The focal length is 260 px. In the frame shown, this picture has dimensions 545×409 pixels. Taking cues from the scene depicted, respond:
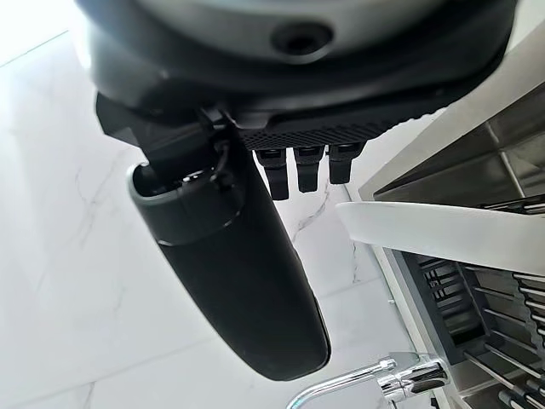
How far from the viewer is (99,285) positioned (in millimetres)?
531

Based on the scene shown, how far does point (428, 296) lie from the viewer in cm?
34.3

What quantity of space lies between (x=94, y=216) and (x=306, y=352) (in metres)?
0.61

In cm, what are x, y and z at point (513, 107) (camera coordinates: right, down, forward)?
(11.9, -5.2, 12.5)

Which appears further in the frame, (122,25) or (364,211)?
(364,211)

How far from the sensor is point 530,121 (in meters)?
0.15

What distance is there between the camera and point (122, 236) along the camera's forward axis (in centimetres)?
53.9

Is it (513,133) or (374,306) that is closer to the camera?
(513,133)

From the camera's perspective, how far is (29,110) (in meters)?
0.60

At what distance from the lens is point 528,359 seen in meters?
0.28

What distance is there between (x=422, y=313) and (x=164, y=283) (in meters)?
0.46

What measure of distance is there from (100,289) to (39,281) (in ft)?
0.47

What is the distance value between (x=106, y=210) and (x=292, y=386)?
20.66 inches

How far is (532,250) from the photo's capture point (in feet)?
0.47

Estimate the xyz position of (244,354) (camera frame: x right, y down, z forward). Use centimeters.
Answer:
(-0.8, 4.2, 7.6)

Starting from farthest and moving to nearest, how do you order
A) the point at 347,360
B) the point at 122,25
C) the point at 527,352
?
the point at 347,360 > the point at 527,352 > the point at 122,25

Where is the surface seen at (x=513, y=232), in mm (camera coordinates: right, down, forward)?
(139, 11, 147)

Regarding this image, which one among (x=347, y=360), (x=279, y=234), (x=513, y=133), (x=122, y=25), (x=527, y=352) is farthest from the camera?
(x=347, y=360)

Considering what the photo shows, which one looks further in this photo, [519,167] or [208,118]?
[519,167]

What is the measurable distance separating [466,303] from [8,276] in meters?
0.86

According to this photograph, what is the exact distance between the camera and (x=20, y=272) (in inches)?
21.58

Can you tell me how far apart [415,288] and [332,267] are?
186 mm

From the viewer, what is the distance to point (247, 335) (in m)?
0.07
